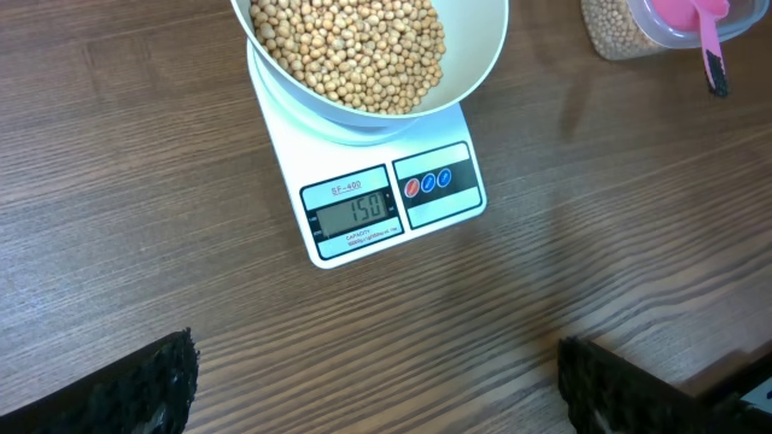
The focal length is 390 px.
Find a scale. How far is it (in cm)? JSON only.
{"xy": [379, 193], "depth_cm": 29.6}
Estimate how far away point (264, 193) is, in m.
0.29
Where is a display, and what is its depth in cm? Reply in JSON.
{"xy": [360, 211], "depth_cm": 29.2}
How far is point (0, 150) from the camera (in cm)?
24.8
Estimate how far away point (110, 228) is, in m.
0.26
